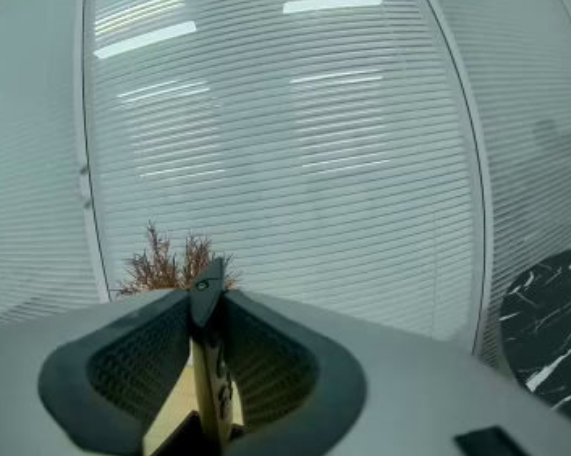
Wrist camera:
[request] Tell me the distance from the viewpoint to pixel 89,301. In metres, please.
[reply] The camera is 0.587 m from pixel 89,301.
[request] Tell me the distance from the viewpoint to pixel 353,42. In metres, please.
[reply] The camera is 0.554 m from pixel 353,42.
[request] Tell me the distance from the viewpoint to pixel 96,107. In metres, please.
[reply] The camera is 0.495 m from pixel 96,107.
